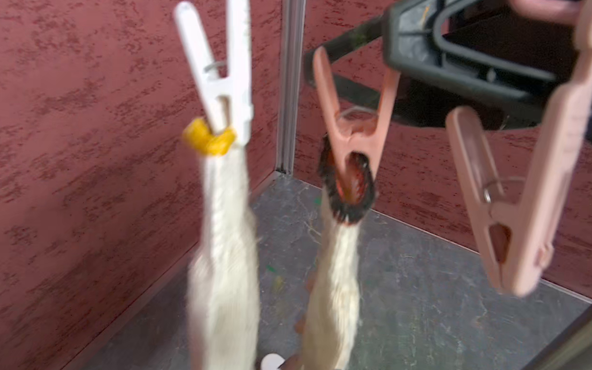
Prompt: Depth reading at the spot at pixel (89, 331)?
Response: That's 17.4 inches.

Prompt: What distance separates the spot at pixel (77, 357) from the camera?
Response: 16.4 inches from the camera.

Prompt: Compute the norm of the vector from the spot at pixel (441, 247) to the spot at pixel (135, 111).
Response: I'd say 22.8 inches.

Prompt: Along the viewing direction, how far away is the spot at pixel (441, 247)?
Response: Around 25.8 inches.

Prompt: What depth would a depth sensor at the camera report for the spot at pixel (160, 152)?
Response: I'd estimate 17.9 inches.

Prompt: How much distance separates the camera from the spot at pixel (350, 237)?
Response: Looks like 5.4 inches.

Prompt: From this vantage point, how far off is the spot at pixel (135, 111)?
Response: Approximately 15.6 inches.

